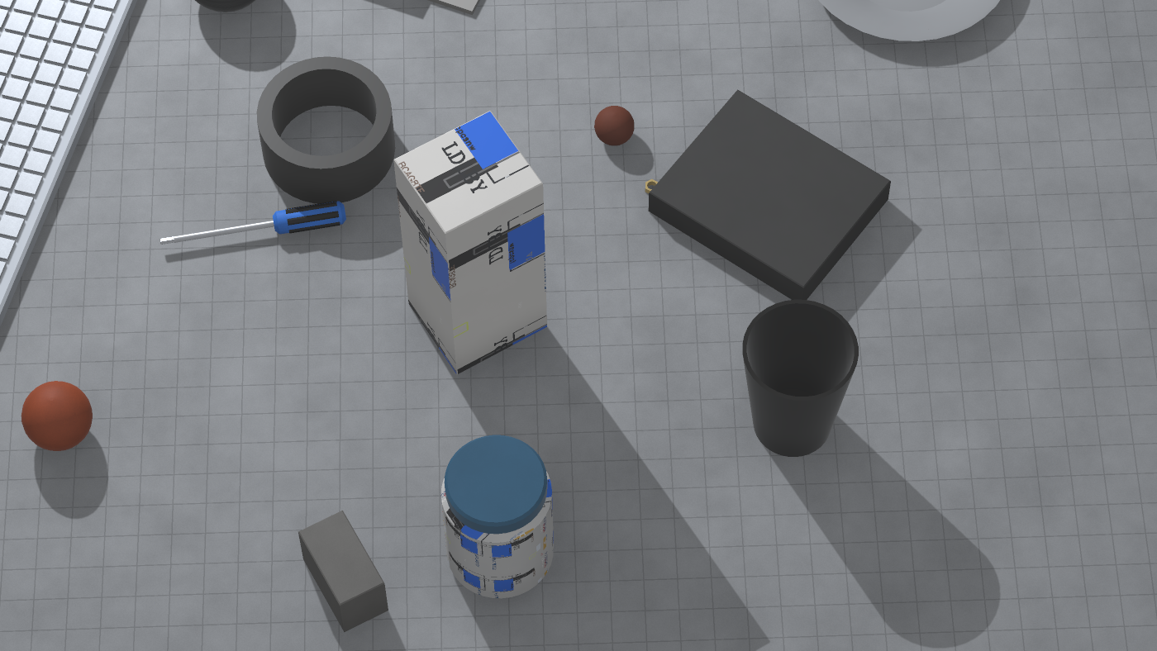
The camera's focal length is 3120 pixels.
Depth of point column 745, row 220 from the viewer in cm? Tell me briefly.
The depth is 224 centimetres.
What's the camera depth reading for the cup located at column 797, row 367 in cm? Tell me briefly.
It's about 218 centimetres away.
Give me the depth of the box located at column 343, row 571. Give it in cm. Tell me briefly.
Looks like 208 centimetres.
How far is point column 332, row 548 from me, looking through this camera in cm? Tell me briefly.
I'd say 209 centimetres.
please estimate depth for point column 183, row 525
Give it in cm. Tell me briefly.
The camera is 215 centimetres from point column 183, row 525.
